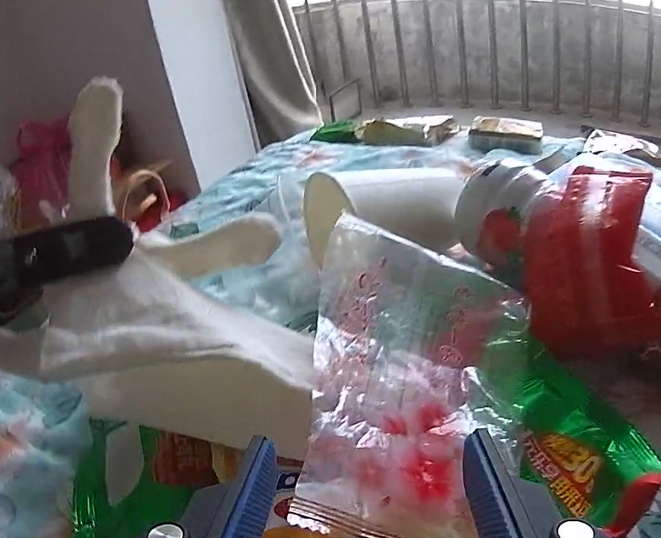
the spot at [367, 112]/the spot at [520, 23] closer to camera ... The spot at [520, 23]
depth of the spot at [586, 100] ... 191 cm
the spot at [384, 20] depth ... 207 cm
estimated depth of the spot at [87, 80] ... 102 cm
